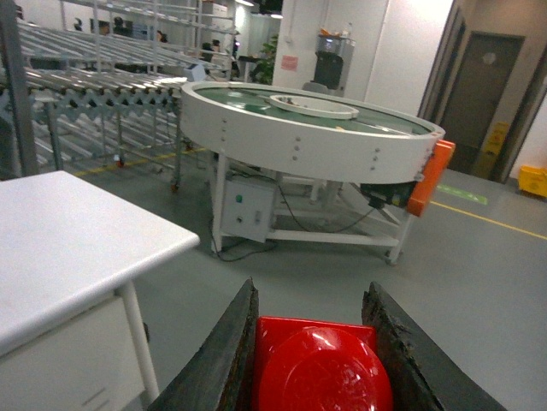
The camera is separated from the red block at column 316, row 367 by 6.6 cm.
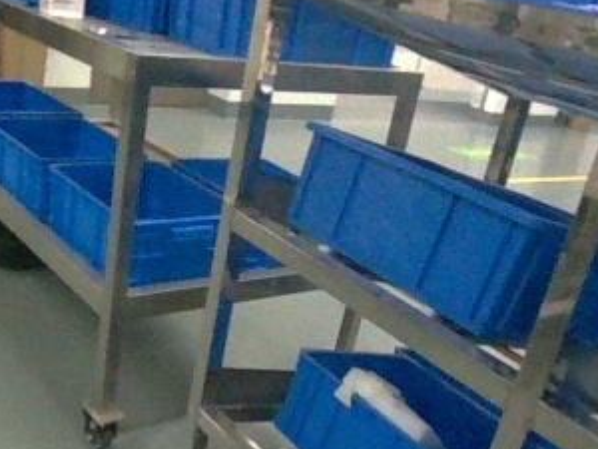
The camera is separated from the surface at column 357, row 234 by 127.5 cm.
